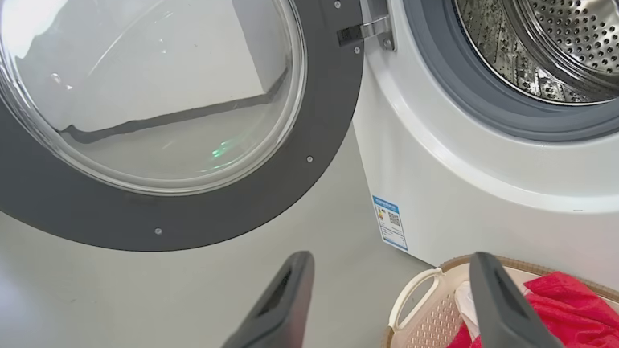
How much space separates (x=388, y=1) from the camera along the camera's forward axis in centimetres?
49.4

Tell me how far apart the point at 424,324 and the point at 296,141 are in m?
0.29

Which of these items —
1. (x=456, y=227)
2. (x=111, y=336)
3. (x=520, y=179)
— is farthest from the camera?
(x=111, y=336)

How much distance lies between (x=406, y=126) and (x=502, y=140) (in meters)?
0.14

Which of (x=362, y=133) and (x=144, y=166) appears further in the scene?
(x=362, y=133)

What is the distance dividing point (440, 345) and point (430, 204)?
0.670 feet

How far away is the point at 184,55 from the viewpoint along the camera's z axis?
17.11 inches

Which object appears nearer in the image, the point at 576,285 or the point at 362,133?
the point at 576,285

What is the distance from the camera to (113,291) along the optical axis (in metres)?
0.93

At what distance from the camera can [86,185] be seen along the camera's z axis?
45.6 centimetres

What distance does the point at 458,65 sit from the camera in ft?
1.58

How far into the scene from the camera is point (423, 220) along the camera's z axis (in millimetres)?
620

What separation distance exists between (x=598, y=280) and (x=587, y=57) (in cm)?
41.0

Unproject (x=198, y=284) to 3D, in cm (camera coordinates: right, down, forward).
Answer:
(-22.4, 23.1, 85.2)

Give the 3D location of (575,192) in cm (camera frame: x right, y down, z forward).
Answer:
(29.4, 1.9, 39.5)

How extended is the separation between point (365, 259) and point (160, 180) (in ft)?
1.41

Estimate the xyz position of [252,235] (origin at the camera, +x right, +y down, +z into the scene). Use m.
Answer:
(-0.126, 0.144, 0.939)

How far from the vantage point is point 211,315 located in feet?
2.51

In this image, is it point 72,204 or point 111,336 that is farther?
point 111,336

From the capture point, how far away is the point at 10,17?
380 millimetres

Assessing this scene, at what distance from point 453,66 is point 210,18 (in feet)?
0.92

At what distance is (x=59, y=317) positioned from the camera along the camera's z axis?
2.955 ft

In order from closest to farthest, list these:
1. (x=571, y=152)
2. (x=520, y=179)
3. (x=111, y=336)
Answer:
(x=571, y=152), (x=520, y=179), (x=111, y=336)
